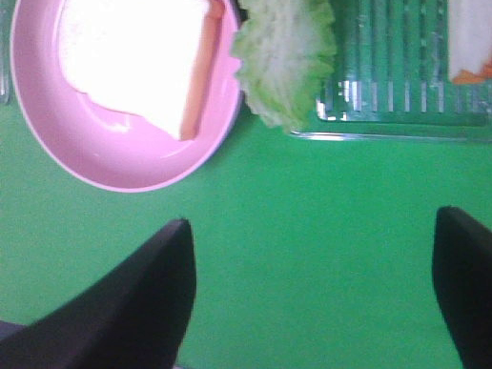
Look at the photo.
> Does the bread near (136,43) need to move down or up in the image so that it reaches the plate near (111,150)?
down
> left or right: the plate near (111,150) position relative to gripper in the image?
left
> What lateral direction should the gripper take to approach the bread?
left
